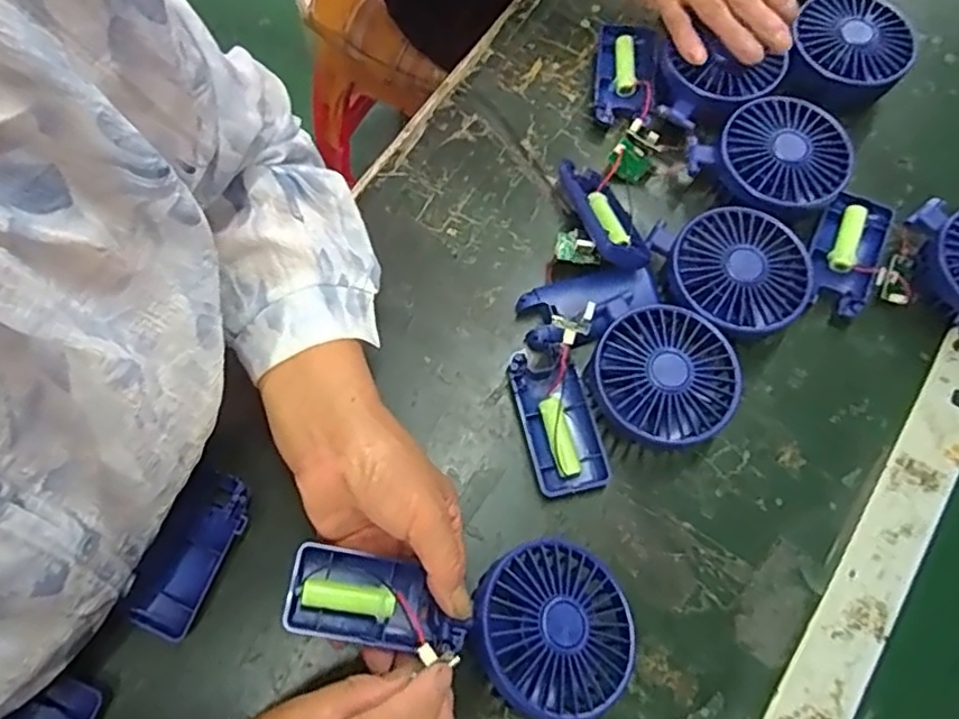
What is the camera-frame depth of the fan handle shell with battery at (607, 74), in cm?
54.2
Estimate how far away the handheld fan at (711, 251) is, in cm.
46.5
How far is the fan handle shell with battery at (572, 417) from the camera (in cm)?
44.5
